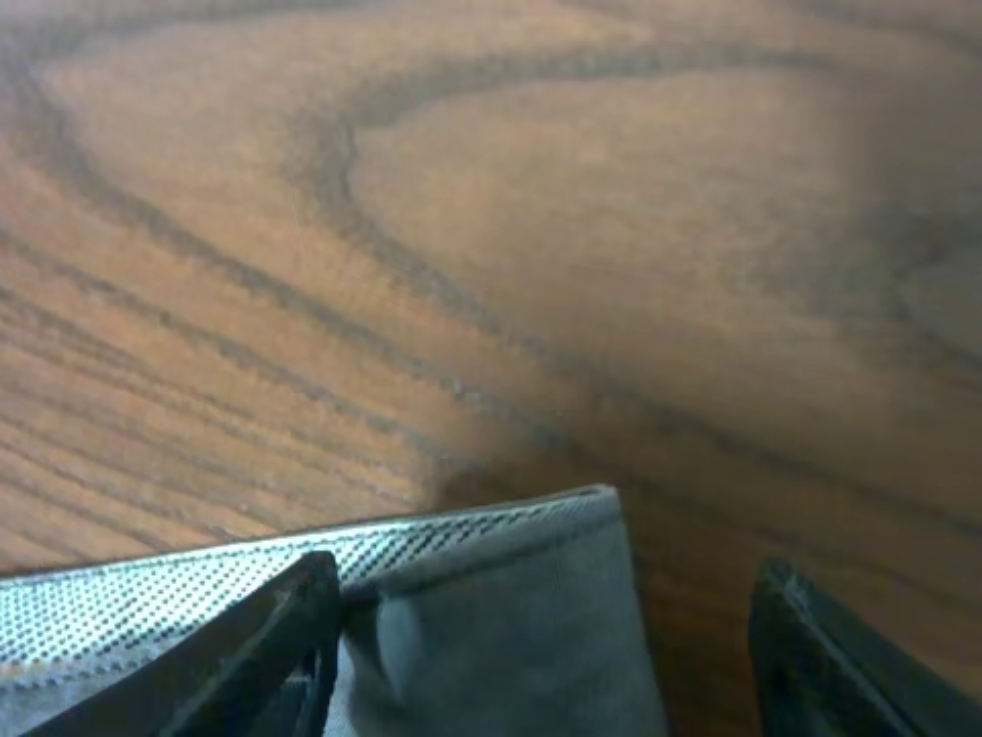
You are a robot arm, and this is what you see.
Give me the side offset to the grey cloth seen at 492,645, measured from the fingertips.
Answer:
Laterally, the grey cloth lies away from the gripper tips by 0.3 inches to the left.
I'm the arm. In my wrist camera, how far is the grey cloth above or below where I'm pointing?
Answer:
In the end effector frame, the vertical misalignment between the approach axis and the grey cloth is 0.5 inches down.
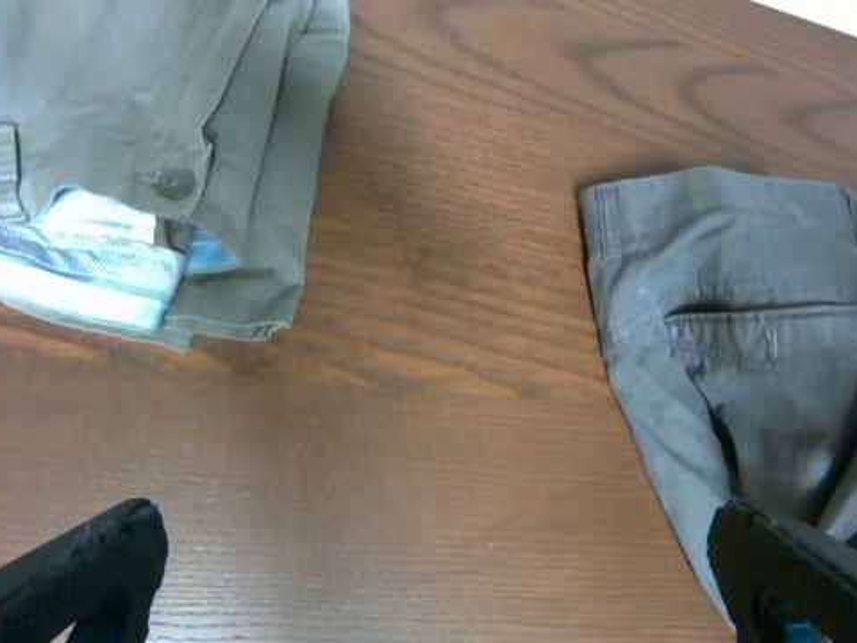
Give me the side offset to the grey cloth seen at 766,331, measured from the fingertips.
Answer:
Laterally, the grey cloth seen at 766,331 lies away from the gripper tips by 8.2 inches to the right.
